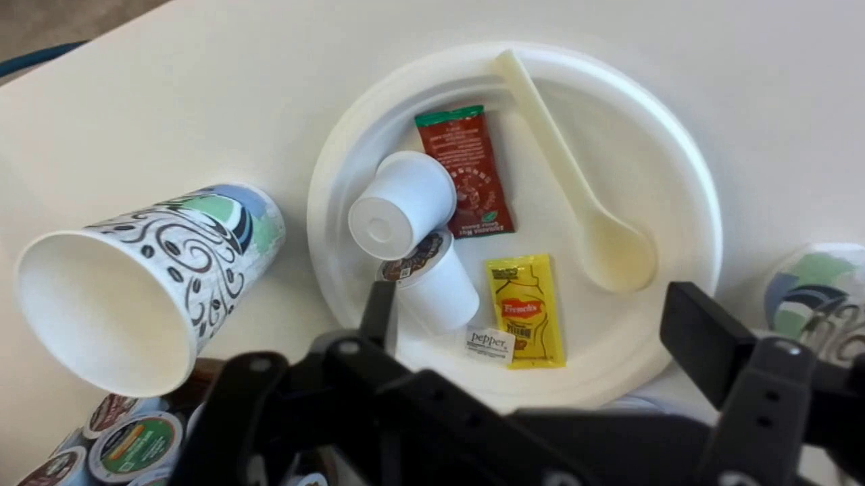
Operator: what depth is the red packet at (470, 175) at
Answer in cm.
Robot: Looks like 27.3 cm.
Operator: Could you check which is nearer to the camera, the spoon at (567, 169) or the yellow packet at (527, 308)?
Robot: I'd say the spoon.
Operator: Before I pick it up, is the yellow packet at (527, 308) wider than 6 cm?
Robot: No
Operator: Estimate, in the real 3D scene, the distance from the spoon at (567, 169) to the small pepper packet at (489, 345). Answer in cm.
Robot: Roughly 12.7 cm in a straight line.
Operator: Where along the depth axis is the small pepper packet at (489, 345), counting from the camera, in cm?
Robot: 32.1 cm.
